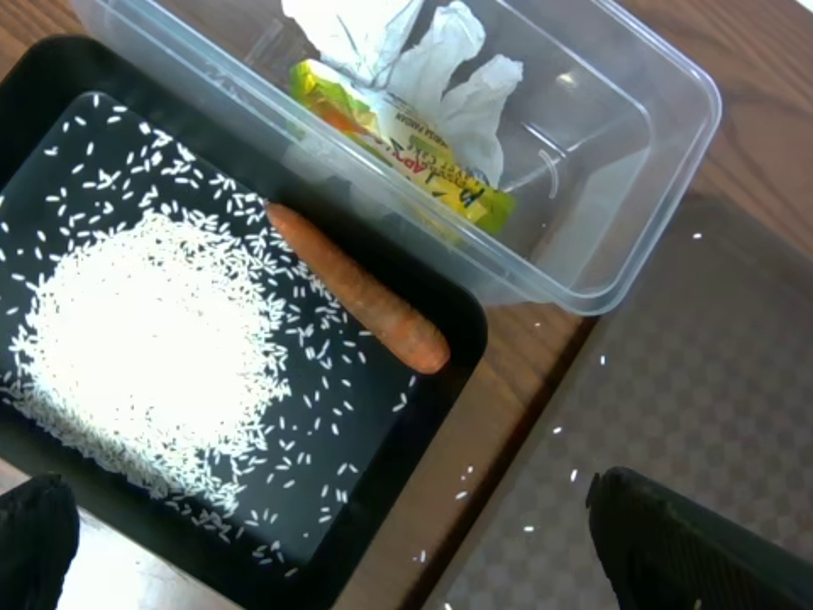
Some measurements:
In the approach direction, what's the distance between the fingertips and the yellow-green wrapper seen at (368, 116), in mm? around 213 millimetres
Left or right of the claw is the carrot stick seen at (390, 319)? right
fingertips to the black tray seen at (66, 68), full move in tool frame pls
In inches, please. left 5.4 inches; up 2.3 inches; forward 9.5 inches
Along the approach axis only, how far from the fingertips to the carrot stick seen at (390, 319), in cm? around 18.8 centimetres
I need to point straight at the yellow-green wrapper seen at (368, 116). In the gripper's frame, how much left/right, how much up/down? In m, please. right 0.019 metres; up 0.037 metres
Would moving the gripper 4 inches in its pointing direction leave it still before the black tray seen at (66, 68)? yes
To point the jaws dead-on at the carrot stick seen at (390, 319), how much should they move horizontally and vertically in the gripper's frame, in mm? right 33 millimetres; down 62 millimetres
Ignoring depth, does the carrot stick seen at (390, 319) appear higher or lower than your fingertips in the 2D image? higher
